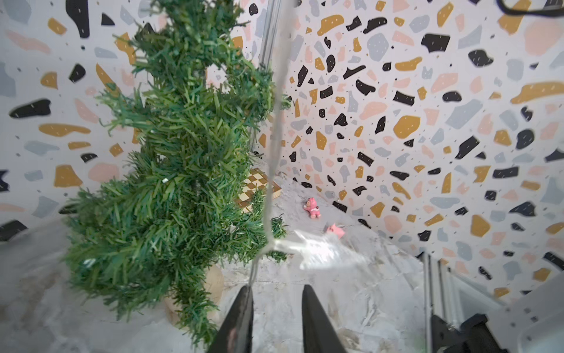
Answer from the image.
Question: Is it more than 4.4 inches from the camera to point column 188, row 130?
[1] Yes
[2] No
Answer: [1] Yes

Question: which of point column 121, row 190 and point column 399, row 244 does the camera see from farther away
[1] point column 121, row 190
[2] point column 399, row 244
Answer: [2] point column 399, row 244

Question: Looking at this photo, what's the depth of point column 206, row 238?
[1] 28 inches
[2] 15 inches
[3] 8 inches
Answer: [3] 8 inches

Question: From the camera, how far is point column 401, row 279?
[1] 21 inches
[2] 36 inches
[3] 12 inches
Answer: [1] 21 inches

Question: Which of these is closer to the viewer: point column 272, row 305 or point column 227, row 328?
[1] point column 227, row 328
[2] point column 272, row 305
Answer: [1] point column 227, row 328

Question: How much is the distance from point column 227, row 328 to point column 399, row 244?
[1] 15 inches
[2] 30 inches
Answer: [2] 30 inches

